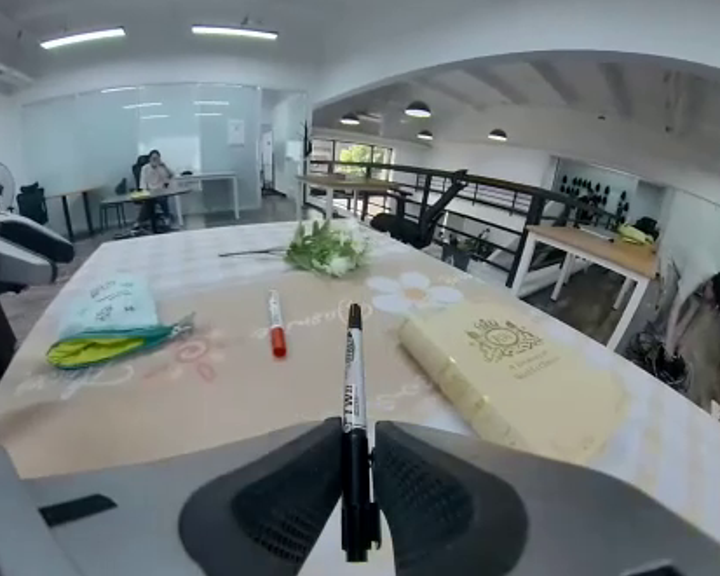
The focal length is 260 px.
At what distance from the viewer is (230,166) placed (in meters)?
4.409

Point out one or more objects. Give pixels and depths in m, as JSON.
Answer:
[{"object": "black pen", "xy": [354, 414], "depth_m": 0.118}]

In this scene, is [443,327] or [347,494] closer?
[347,494]

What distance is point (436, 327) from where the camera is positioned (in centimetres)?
28.7

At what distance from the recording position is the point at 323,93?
4.470m

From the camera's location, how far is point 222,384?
0.234 m

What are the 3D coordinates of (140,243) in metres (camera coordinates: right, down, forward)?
(-0.594, -0.123, 0.587)

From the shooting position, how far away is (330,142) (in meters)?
5.208

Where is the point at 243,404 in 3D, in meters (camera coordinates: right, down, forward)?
(-0.107, 0.107, 0.219)

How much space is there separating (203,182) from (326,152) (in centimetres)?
262.3

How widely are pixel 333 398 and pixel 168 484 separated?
0.202 meters

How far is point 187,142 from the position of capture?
3.802 meters

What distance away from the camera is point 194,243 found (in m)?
0.600

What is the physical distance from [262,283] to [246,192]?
16.641 feet

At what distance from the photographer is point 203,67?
340.2cm

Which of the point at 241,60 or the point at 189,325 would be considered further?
the point at 241,60

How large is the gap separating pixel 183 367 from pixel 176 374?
12 millimetres

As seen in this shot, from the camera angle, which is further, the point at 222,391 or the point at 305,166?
the point at 305,166
